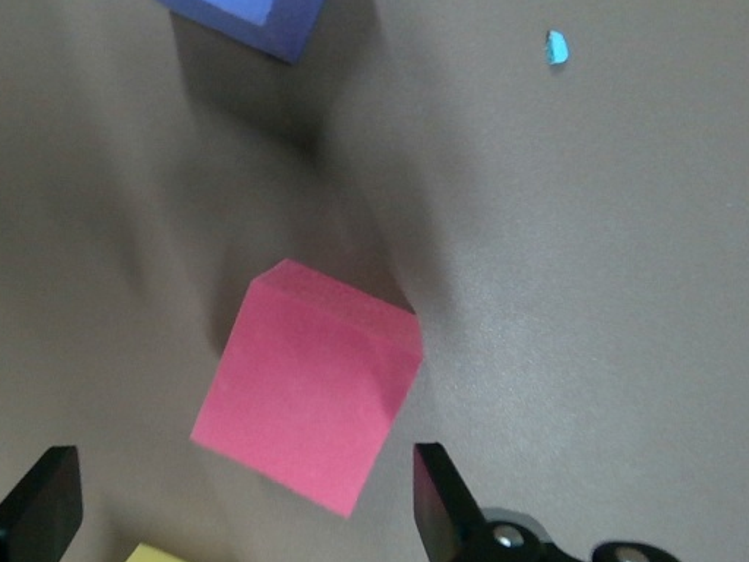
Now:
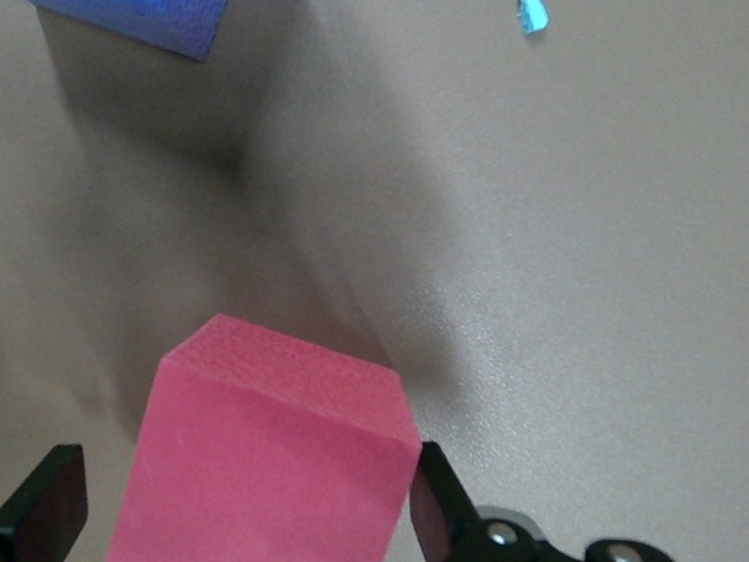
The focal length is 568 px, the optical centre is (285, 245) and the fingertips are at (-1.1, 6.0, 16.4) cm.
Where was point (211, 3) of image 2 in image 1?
[305, 23]
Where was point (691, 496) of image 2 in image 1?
[636, 437]
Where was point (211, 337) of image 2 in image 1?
[282, 273]
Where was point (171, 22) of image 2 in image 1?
[276, 40]
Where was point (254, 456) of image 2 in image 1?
[307, 351]
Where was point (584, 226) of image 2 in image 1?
[579, 219]
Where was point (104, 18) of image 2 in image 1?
[223, 28]
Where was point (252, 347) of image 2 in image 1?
[311, 283]
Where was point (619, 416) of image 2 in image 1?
[589, 370]
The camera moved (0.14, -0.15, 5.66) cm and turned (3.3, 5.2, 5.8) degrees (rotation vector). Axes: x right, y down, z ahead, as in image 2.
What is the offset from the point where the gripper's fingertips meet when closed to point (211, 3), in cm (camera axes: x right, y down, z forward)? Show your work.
In image 1: (305, 23)
Lens distortion: small
Corrected for the turn = (305, 23) rotated by (-3.3, -5.2, -5.8) degrees = (233, 61)
Shift in y = 61 - 3 = 58 px
Pixels from centre = 61 - 245 = -184 px
Depth = (focal length × move down - pixels from centre × move ahead) / shift = (568 × (-0.15) - (-184) × 5.66) / 58 = (-85.2 - (-1041.44)) / 58 = 956.24 / 58 = 16.5 cm
Right of the camera = (x - centre x) × depth / focal length = (211 - 285) × 16.5 / 568 = -2.1 cm
Down from the camera = (y - centre y) × depth / focal length = (3 - 245) × 16.5 / 568 = -7.0 cm
Offset = (right, down, depth) - fingertips = (-2.1, -7.0, 16.5) - (-1.1, 6.0, 16.4) = (-1.0, -13.0, 0.1) cm
Is that point where the fingertips would close? no
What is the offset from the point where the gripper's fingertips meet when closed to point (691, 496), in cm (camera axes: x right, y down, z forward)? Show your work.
In image 1: (636, 437)
Lens distortion: small
Corrected for the turn = (636, 437) rotated by (-3.3, -5.2, -5.8) degrees = (592, 430)
Shift in x = 592 - 691 = -99 px
Pixels from centre = 592 - 285 = 307 px
Depth = (focal length × move right - pixels from centre × move ahead) / shift = (568 × 0.14 - 307 × 5.66) / (-99) = (79.52 - 1737.62) / (-99) = -1658.1 / (-99) = 16.7 cm
Right of the camera ≈ 12.1 cm
Down from the camera ≈ 7.5 cm
Offset = (right, down, depth) - fingertips = (12.1, 7.5, 16.7) - (-1.1, 6.0, 16.4) = (13.2, 1.5, 0.3) cm
Is that point where the fingertips would close? no
